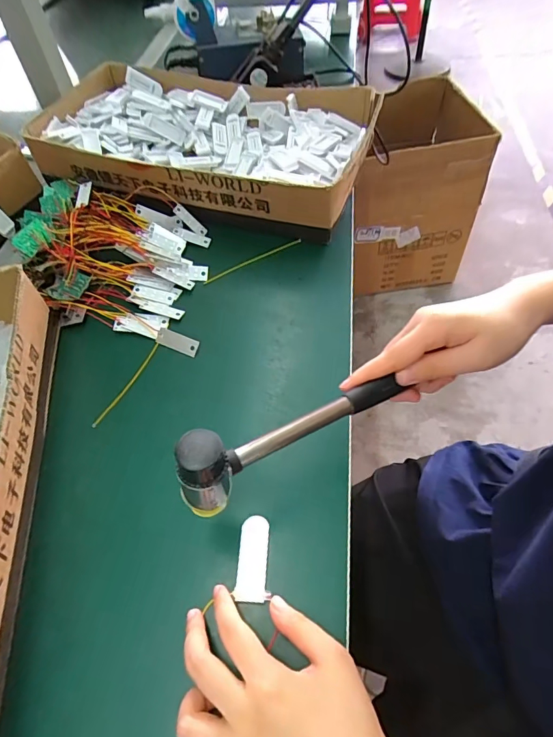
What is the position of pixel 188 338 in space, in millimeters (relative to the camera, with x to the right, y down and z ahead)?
(-88, -30, 431)

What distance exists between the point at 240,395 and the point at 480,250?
1.501 meters

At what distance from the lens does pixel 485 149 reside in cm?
110.3

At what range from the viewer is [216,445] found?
23.7 cm

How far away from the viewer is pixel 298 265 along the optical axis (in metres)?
0.495

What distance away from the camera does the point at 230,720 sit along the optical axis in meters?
0.236

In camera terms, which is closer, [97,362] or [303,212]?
[97,362]

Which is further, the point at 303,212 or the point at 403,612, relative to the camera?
the point at 303,212

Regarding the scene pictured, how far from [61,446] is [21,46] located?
53.5 cm

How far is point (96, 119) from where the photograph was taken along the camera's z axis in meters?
0.595

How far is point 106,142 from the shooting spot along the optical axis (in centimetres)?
56.7

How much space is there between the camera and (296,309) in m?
0.458

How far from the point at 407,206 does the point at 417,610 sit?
42.55 inches

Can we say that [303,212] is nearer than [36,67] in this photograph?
Yes

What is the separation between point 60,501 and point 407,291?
4.568 ft

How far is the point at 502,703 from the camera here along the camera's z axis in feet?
1.210

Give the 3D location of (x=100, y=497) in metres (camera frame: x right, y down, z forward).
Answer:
(-0.141, 0.103, 0.347)

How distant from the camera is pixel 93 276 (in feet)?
1.550

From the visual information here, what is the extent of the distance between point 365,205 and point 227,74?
1.906 feet

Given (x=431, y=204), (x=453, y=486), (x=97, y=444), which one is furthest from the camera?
(x=431, y=204)

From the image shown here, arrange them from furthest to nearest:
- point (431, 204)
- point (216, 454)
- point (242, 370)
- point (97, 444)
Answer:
1. point (431, 204)
2. point (242, 370)
3. point (97, 444)
4. point (216, 454)

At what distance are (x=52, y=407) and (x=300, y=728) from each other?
12.58 inches

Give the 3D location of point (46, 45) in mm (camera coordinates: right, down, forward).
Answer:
(-298, -417, 560)
